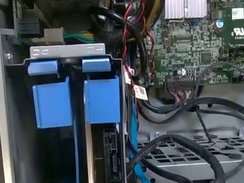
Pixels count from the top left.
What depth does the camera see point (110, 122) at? 16.6 cm
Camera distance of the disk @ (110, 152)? 17.2 cm
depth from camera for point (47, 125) 16.2 cm
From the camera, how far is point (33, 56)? 16.1 cm
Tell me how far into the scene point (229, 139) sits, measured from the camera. 31.2 cm
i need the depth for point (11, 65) 15.8 cm
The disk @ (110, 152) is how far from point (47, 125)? 4.3 cm
